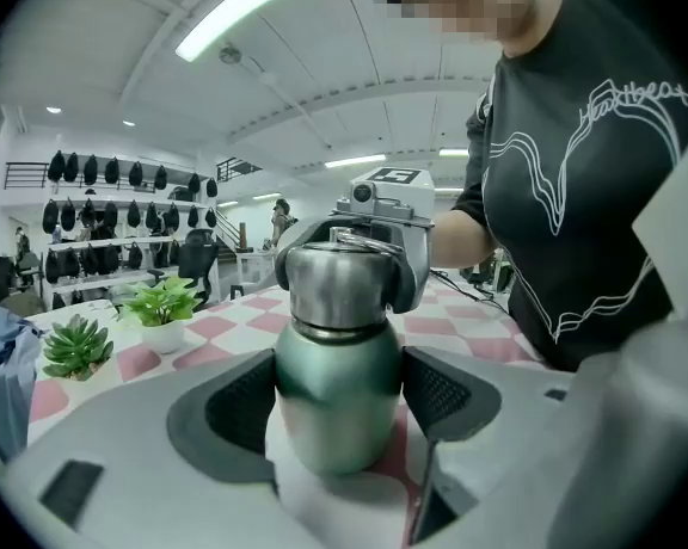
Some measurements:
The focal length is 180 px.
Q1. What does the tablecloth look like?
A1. It has a pink and white checkered pattern.

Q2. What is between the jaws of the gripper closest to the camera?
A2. The green body of a metal bottle is between the jaws.

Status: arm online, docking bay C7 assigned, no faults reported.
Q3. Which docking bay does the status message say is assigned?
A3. The assigned docking bay is C7.

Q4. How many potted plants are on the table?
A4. Two

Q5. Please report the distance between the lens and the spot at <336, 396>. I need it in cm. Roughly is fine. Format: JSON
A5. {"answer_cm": 7}

